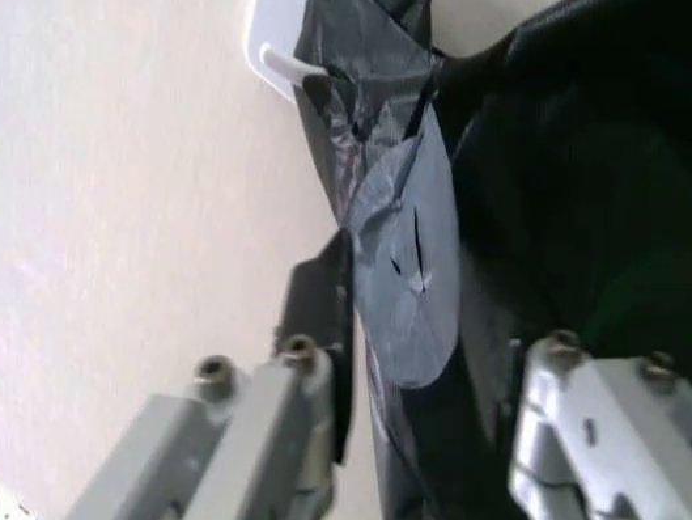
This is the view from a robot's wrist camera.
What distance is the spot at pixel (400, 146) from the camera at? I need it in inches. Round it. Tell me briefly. In camera coordinates, the spot at pixel (400, 146) has a depth of 5 inches.
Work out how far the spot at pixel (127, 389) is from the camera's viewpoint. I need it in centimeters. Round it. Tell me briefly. The spot at pixel (127, 389) appears at a camera distance of 36 centimeters.
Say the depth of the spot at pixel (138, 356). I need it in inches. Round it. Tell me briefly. In this image, the depth of the spot at pixel (138, 356) is roughly 13 inches.
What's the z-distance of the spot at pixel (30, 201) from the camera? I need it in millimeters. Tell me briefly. From where the picture was taken, the spot at pixel (30, 201) is about 308 millimeters away.
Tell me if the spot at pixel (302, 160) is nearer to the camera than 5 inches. nope
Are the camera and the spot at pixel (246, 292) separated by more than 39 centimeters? nope
